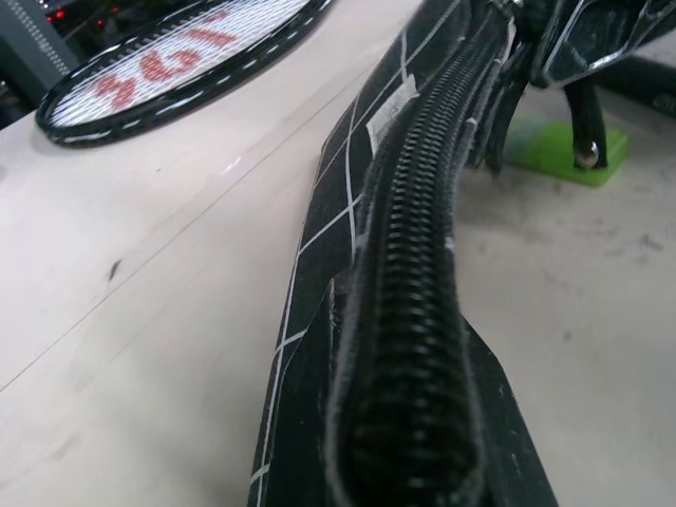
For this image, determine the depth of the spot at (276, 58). I'd say 373 mm.
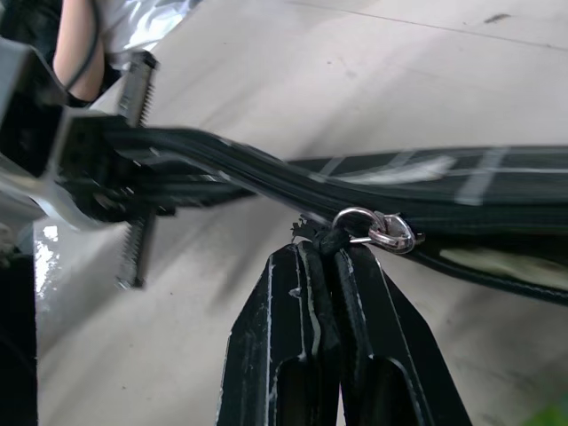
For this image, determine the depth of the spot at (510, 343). I'd say 122 mm.
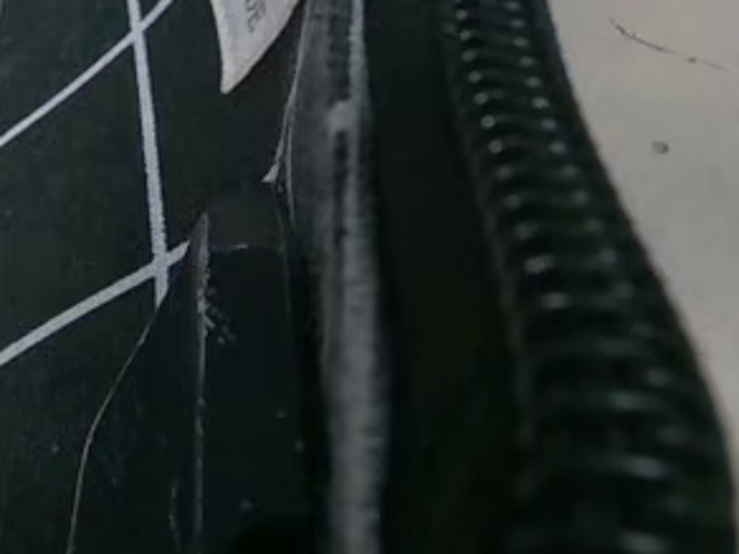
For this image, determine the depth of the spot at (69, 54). I'd say 159 mm.
